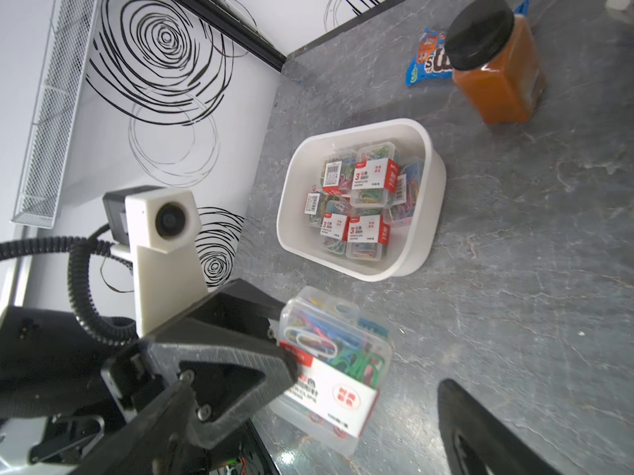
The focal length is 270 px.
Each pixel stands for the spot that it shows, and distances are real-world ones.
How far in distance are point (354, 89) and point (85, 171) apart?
554 millimetres

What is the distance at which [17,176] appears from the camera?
0.48 meters

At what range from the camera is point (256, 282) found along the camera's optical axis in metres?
0.58

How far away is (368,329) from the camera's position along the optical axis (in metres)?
0.12

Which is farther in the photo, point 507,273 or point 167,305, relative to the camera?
point 507,273

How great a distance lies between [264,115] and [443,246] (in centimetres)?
60.8

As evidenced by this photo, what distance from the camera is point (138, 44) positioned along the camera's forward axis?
549mm

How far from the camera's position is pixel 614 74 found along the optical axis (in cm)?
20.9

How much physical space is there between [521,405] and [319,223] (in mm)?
297

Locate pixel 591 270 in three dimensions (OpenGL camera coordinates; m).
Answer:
(0.207, -0.023, -0.201)

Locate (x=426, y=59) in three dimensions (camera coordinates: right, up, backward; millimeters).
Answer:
(133, 200, -320)

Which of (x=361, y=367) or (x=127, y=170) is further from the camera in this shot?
(x=127, y=170)

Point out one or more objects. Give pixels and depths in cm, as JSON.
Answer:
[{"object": "storage box", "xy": [434, 206], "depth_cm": 27.2}]

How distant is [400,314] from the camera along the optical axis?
1.023 feet

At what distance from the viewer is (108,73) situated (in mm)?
531

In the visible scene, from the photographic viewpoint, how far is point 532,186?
237 mm

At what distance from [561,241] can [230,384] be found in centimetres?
26.7

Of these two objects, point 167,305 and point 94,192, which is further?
point 94,192
